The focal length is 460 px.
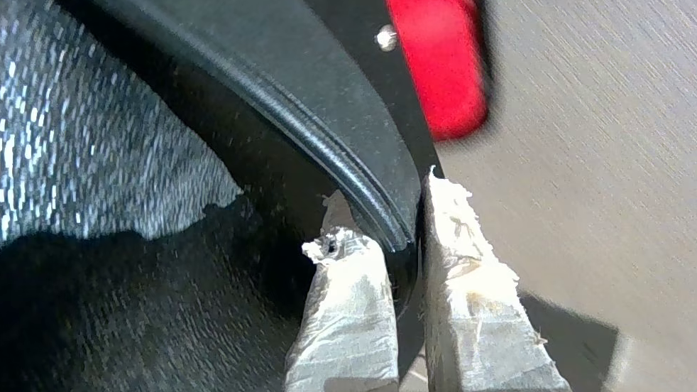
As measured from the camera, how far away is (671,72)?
206 millimetres

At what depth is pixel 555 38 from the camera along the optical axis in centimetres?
22.4

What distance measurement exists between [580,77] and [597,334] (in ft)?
0.787

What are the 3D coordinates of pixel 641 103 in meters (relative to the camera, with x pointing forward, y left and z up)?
(0.223, -0.143, 0.045)

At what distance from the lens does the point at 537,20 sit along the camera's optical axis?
0.731ft

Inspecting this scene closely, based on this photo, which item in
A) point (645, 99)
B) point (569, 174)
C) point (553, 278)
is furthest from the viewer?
point (553, 278)

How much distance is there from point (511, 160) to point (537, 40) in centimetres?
8.3

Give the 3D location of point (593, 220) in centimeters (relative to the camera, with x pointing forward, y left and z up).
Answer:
(29.0, -15.7, -1.6)

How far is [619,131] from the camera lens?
0.782 ft

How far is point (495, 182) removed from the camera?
31.2 centimetres

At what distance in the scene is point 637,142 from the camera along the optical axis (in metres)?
0.238

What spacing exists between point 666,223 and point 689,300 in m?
0.074

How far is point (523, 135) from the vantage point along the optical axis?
27.3cm

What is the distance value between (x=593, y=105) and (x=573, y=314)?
0.203 m

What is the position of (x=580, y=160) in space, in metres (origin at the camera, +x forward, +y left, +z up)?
(0.264, -0.134, 0.020)

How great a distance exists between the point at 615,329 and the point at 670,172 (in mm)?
171

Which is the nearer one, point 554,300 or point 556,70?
point 556,70

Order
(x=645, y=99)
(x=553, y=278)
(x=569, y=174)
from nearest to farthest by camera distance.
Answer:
(x=645, y=99) → (x=569, y=174) → (x=553, y=278)

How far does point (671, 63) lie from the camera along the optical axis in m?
0.204

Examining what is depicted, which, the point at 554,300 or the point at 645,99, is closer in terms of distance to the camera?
the point at 645,99

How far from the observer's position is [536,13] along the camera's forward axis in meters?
0.221

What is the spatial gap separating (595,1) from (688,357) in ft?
0.942

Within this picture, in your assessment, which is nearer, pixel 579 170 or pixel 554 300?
pixel 579 170
